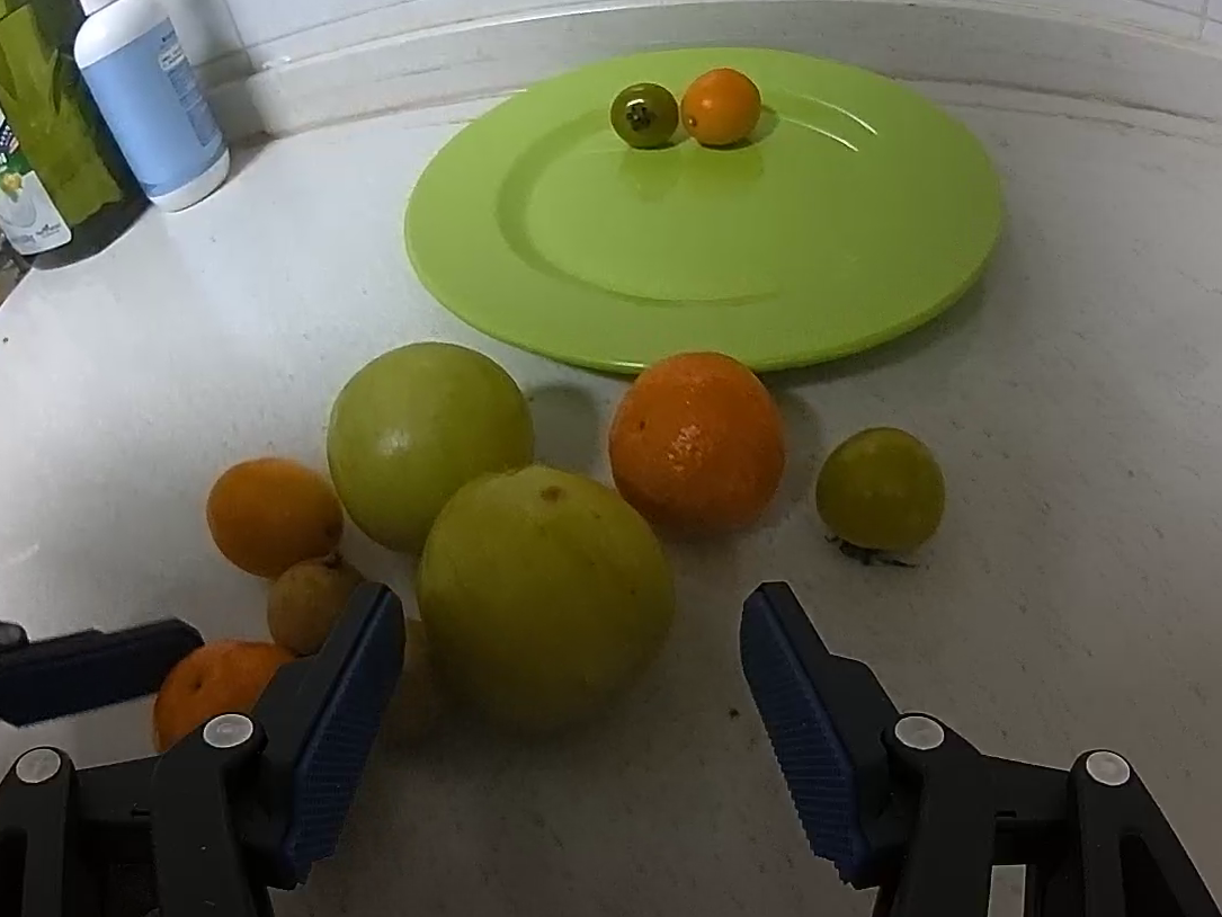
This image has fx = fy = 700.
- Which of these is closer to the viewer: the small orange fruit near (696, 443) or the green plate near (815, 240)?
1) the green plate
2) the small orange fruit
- 2)
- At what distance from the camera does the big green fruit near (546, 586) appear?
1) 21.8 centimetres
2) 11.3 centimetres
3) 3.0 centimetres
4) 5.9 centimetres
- 2)
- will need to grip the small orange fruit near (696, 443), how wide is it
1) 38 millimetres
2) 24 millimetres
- 1)
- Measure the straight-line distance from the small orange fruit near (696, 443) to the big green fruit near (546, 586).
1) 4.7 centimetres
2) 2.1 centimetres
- 1)
